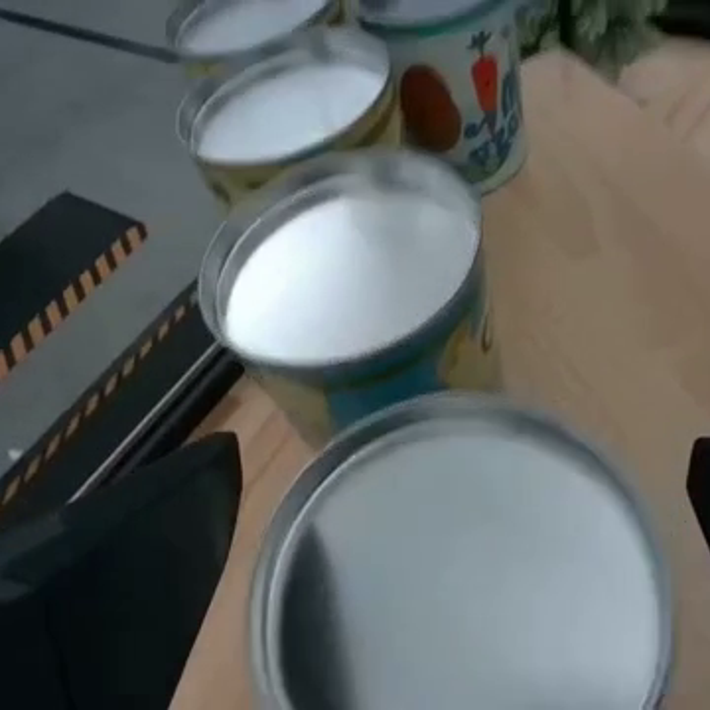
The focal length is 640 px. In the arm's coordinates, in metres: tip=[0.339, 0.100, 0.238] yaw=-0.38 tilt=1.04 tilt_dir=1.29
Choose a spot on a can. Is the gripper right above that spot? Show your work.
Can: at (460, 551)
Spot straight below the gripper: (483, 479)
Error right in the image ~ -0.005 m
Error up in the image ~ -0.013 m
Image right, in the arm's axes = (cos(yaw), sin(yaw)) = (cos(-0.38), sin(-0.38)) = (0.929, -0.371)
Image up, in the arm's axes = (-sin(yaw), cos(yaw)) = (0.371, 0.929)
Move = error right * image right + error up * image up = -0.005 * (0.929, -0.371) + (-0.013) * (0.371, 0.929) = (-0.009, -0.010) m
Target = tip + move = (0.339, 0.100) + (-0.009, -0.010) = (0.330, 0.090) m
Length of the move = sqrt((-0.009)**2 + (-0.010)**2) = 0.013 m
Lined up (within 0.02 m)? 0.013 < 0.02, so yes
